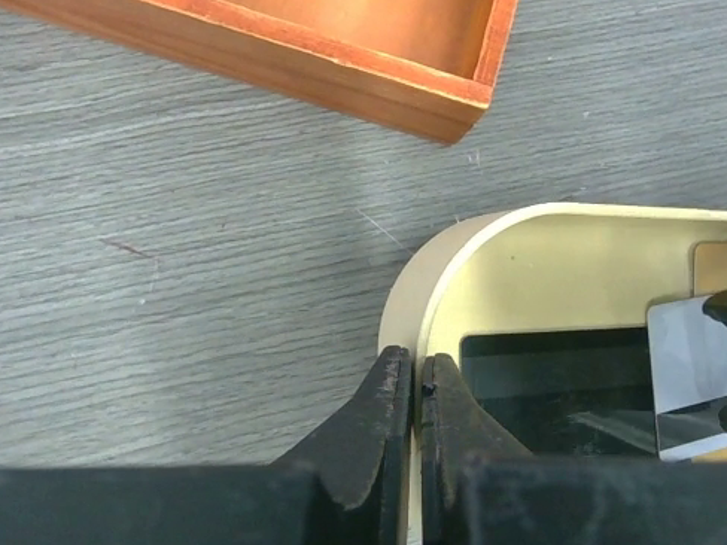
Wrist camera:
the point at (526, 392) further than 0.1 m from cam
yes
Work out how far the point at (577, 134) is from the camera's viewpoint. Reply in plain English.
Somewhere near 0.226 m.
Estimate the true distance between the point at (526, 392) and the point at (328, 137). Reply in plain English.
0.106 m
Can you tell how far the point at (373, 487) is from the camera? Reply in plain English.
Close to 0.073 m.
At what distance from the camera does the point at (221, 207) appear? Reply in plain English.
Somewhere near 0.218 m.
How far back from the lens is the point at (456, 2)? Reply in plain English.
It's roughly 0.220 m from the lens.
